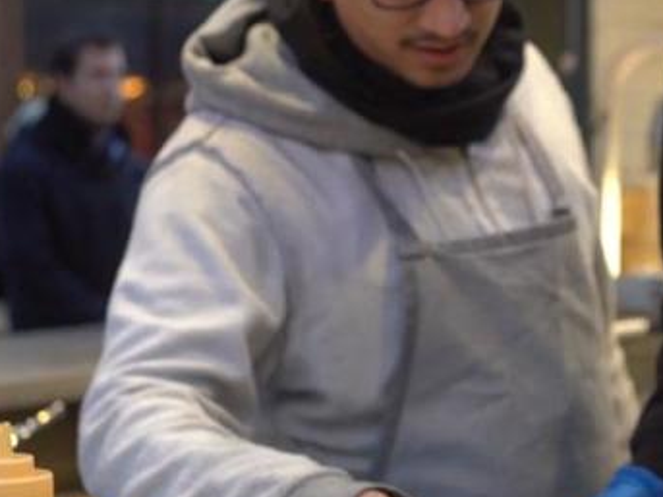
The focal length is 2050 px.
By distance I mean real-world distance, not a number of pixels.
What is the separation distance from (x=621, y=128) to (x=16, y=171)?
2.09 m

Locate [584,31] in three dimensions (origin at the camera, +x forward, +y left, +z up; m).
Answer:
(5.25, -0.65, 0.56)

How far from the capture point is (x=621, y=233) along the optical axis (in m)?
4.57

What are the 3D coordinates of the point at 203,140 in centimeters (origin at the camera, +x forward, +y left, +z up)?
(235, 14, 12)

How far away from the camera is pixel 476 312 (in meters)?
2.36

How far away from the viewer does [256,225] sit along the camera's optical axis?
89.6 inches

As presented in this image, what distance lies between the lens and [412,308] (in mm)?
2325

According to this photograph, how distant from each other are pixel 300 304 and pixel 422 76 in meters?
0.29

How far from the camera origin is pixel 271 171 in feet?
7.61

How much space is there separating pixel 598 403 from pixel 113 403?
0.64m

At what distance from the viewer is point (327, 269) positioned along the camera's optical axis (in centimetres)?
232

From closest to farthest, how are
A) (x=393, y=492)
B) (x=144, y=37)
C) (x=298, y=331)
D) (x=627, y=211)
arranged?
1. (x=393, y=492)
2. (x=298, y=331)
3. (x=627, y=211)
4. (x=144, y=37)

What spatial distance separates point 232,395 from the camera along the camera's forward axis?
2.19m

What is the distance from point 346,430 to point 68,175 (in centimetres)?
421

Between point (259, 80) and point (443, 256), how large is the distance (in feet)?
0.95

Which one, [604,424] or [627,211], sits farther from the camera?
[627,211]

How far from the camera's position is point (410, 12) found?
2.30m

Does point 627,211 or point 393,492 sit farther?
point 627,211

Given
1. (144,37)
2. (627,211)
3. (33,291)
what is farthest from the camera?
(144,37)

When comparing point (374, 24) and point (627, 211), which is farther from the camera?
point (627, 211)

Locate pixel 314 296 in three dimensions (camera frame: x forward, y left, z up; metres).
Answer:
(2.31, 0.02, -0.05)

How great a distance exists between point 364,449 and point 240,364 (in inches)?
9.1

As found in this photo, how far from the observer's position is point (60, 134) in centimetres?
643
